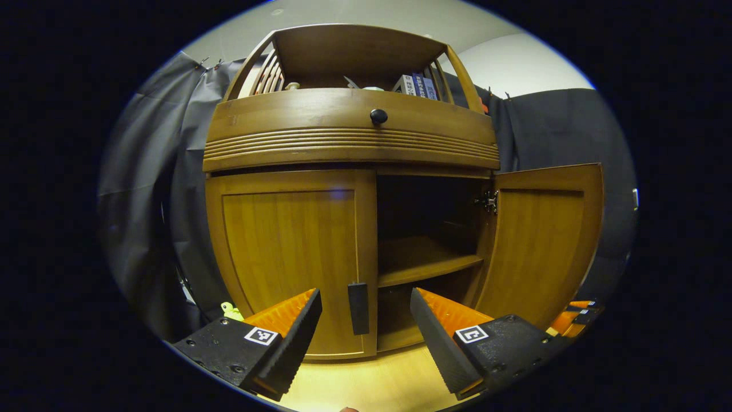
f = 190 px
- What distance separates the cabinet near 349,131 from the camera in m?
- approx. 0.23 m
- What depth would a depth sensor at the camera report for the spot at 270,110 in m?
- approx. 0.21 m
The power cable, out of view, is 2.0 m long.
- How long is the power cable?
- 2.0 m long
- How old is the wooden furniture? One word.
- Unknown
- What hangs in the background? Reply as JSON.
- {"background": "dark curtains"}
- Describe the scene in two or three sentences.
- A fisheye view shows a wooden cabinet with a drawer, two doors and an open shelf on top. The right door is open, revealing an inner shelf, while the left door is closed. Two black and orange gripper fingers reach in from the bottom, and dark curtains hang behind.
